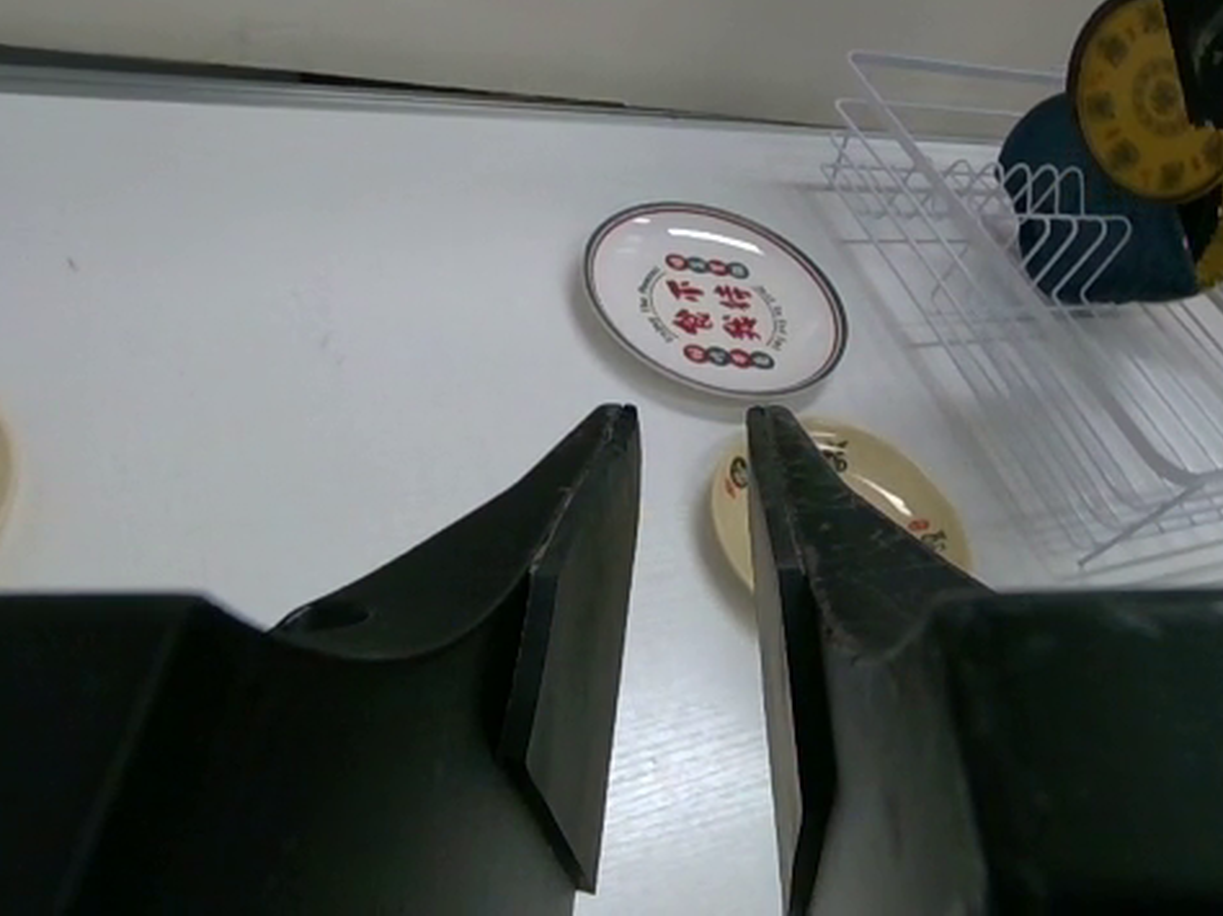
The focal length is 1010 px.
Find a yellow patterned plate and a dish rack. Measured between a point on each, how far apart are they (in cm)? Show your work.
Yellow patterned plate: pixel (1141, 135), depth ≈ 69.6 cm
Dish rack: pixel (1100, 463), depth ≈ 67.7 cm
Gap in the image plane ≈ 22.7 cm
Depth gap = 69.6 − 67.7 = 1.9 cm
Total distance = √(gap in the image plane² + depth gap²) = √(22.7² + 1.9²) = 22.8 cm
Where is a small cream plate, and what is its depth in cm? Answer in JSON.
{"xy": [878, 470], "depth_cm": 58.9}
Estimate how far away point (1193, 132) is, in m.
0.675
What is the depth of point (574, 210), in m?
0.685
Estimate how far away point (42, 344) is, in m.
0.474
